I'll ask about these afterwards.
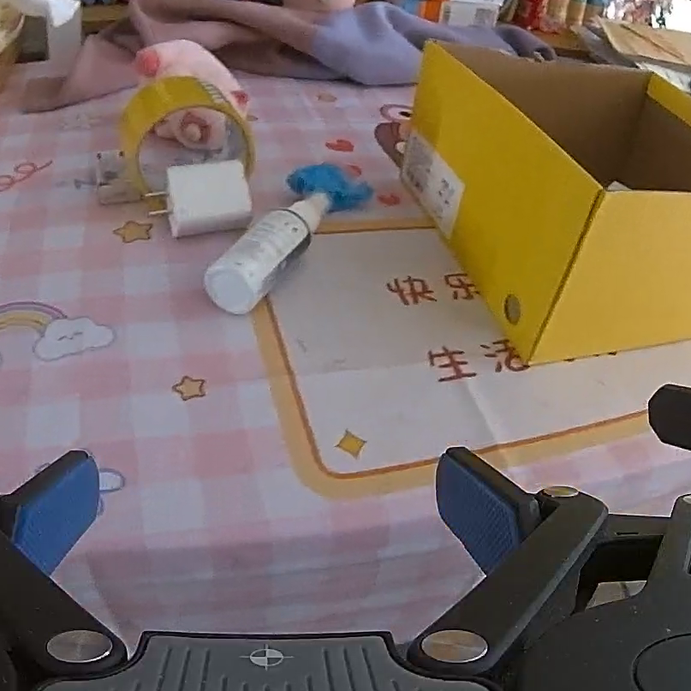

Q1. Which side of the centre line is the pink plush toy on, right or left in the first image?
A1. left

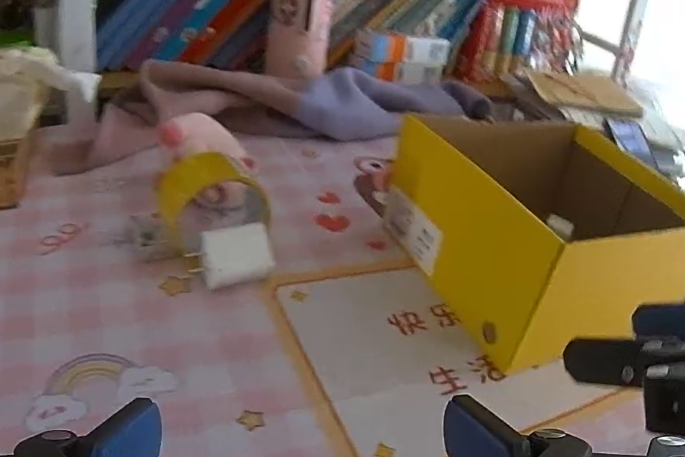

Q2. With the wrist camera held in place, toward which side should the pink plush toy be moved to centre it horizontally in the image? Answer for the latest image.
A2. right

